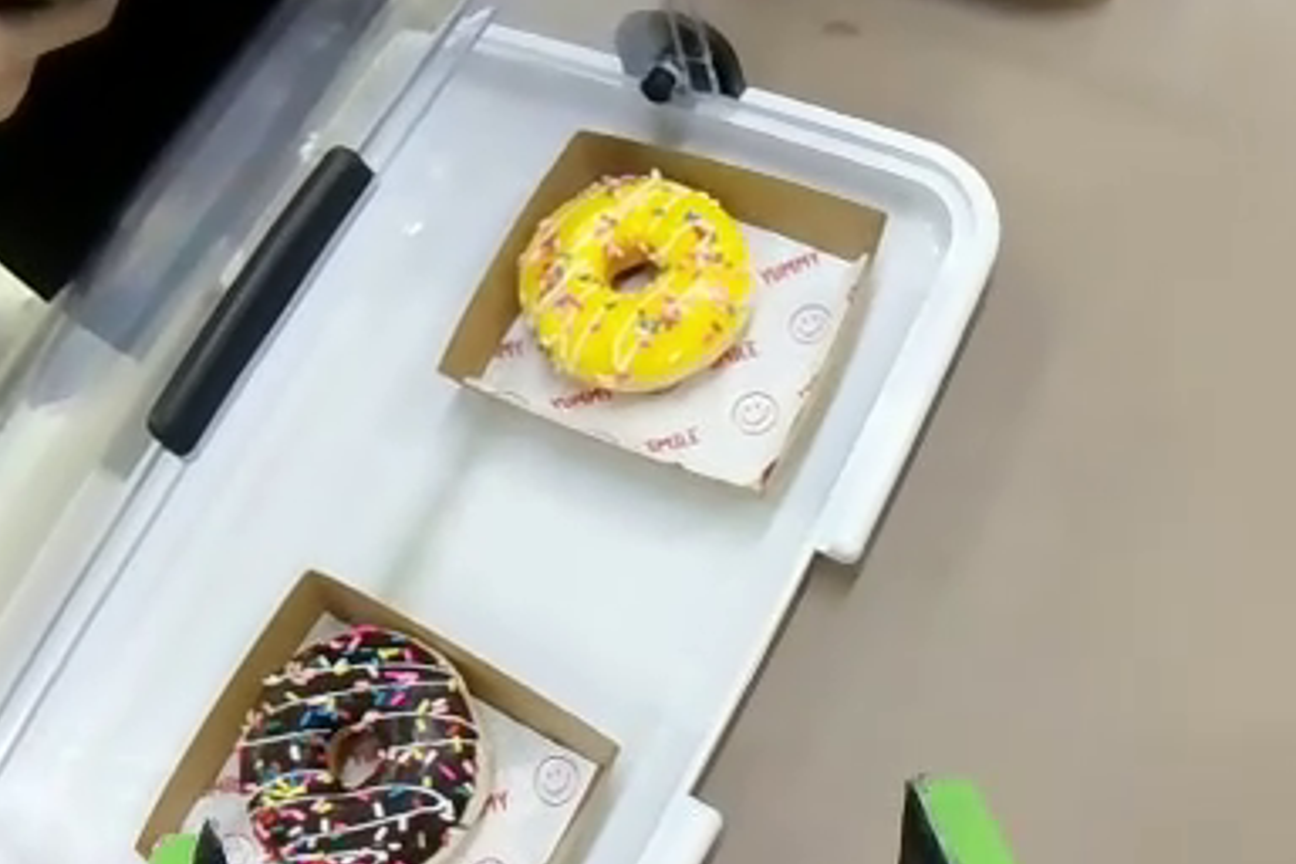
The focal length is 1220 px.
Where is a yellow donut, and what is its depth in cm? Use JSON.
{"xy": [642, 339], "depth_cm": 46.1}
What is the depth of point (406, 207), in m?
0.552
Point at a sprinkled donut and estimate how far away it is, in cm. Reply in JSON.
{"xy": [362, 696], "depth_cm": 42.3}
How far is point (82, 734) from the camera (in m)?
0.487
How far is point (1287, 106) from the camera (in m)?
0.474
